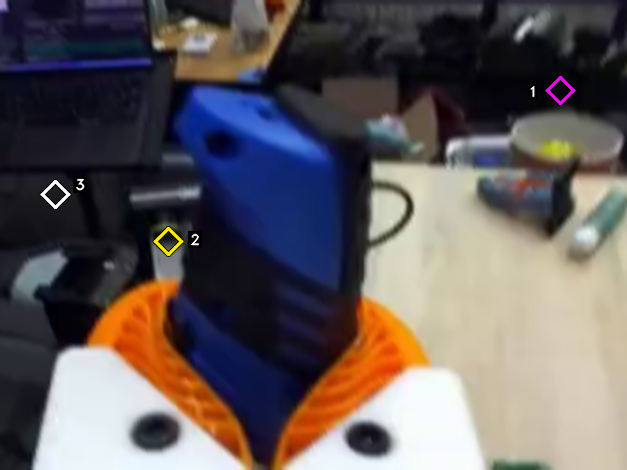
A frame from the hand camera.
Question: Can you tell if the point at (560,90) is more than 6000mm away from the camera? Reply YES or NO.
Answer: NO

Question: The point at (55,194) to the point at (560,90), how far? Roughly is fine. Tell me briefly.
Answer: Estimated: 1844mm.

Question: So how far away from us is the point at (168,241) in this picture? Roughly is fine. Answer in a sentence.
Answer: Its depth is about 412mm.

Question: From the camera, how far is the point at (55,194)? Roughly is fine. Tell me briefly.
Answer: Depth: 2420mm.

